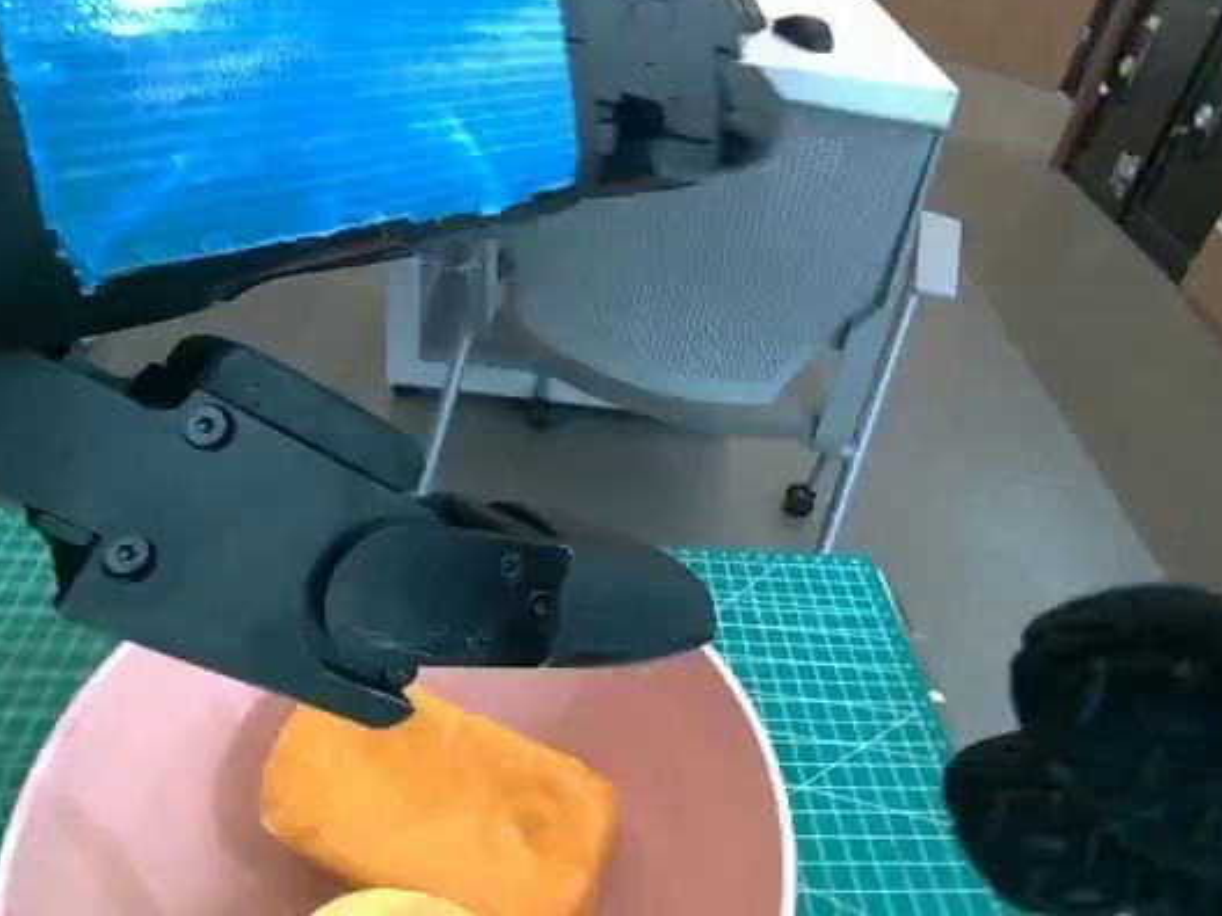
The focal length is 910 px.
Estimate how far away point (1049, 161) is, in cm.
360.9
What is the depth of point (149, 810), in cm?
26.2
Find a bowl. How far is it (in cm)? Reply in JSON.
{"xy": [713, 780], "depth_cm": 27.2}
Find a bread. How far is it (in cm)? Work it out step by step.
Location: (441, 808)
Endpoints: (277, 738), (599, 881)
Size in pixels = √((599 − 277)² + (881 − 738)²) = 352 px
Real size ≈ 10.9 cm
Depth = focal length × real size ÷ size in pixels = 910 × 10.9 ÷ 352 = 28.2 cm
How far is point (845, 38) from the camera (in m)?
1.201
